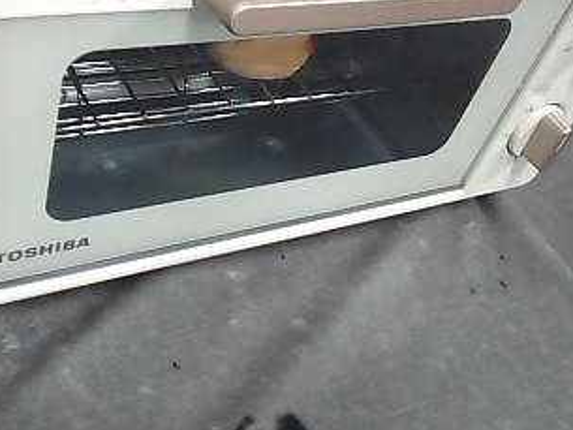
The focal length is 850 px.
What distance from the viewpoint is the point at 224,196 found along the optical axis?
40.3cm

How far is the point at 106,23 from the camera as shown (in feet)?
0.943

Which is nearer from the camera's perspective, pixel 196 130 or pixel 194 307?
pixel 194 307

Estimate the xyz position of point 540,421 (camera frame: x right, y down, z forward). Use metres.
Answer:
(0.132, 0.108, 0.444)

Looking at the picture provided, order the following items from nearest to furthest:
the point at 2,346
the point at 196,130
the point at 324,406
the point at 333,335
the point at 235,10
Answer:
the point at 235,10
the point at 2,346
the point at 324,406
the point at 333,335
the point at 196,130

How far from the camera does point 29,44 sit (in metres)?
0.277

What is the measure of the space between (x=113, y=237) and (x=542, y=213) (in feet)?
1.034

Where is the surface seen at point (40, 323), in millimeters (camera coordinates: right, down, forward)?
(-115, 51, 397)

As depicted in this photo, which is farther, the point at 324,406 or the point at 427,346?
the point at 427,346

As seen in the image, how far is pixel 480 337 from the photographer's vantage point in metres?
0.475

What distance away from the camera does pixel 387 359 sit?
17.43 inches

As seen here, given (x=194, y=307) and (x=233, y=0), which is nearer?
(x=233, y=0)

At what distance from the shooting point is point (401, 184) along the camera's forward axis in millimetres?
476

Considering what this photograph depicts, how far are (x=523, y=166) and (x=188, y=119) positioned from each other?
0.205 metres

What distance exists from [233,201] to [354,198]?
3.19 inches

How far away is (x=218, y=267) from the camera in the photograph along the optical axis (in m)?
0.455

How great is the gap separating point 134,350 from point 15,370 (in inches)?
2.16

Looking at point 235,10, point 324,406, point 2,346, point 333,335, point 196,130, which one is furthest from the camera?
point 196,130

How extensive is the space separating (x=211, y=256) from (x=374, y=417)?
11.3 cm

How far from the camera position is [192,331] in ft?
1.374

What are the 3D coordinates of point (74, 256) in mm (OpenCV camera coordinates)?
(-94, 18, 375)

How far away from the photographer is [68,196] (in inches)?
13.63

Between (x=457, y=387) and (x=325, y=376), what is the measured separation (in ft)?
0.239
